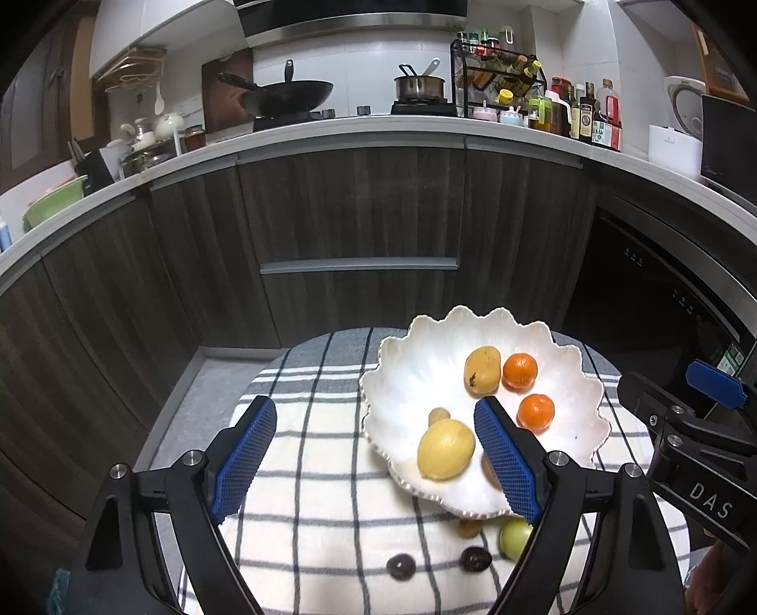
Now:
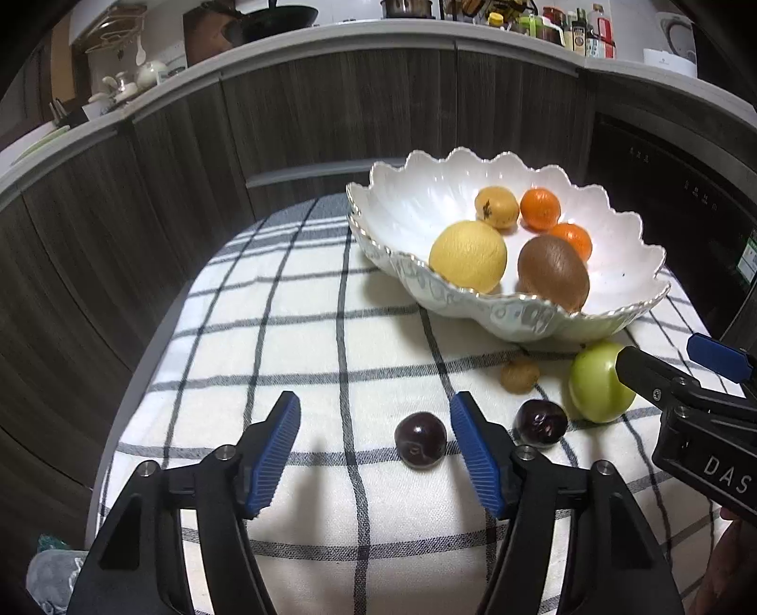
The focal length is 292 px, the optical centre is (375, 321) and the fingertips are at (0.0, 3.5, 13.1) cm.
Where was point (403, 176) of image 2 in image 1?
[407, 343]
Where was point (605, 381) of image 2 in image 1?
[520, 541]
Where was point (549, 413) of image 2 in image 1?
[479, 557]
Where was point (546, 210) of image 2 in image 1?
[523, 377]
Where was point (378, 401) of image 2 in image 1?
[377, 540]
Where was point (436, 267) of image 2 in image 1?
[420, 464]
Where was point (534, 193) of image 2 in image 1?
[516, 359]
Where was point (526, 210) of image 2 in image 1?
[507, 374]
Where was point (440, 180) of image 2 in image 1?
[438, 343]
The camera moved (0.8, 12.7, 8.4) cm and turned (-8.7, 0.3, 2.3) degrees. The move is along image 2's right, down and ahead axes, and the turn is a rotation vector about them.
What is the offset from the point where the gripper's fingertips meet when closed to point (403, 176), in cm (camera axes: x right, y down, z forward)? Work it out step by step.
Same point in image 1: (407, 343)
Lens distortion: too large to triangulate
Depth ≈ 28.2 cm
Right of the camera ≈ 3.0 cm
Down from the camera ≈ -15.5 cm
From the fingertips = (right, down, depth) - fingertips = (3.0, -15.5, 28.2) - (0.0, 3.5, 13.1) = (3.0, -19.0, 15.1) cm
Between the fingers? no
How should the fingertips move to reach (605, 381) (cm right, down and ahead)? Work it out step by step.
Same point in image 1: (520, 541)
Lens distortion: too large to triangulate
Depth ≈ 11.8 cm
Right of the camera ≈ 12.4 cm
Down from the camera ≈ 3.2 cm
From the fingertips = (right, down, depth) - fingertips = (12.4, 3.2, 11.8) - (0.0, 3.5, 13.1) = (12.4, -0.3, -1.3) cm
Between the fingers? no
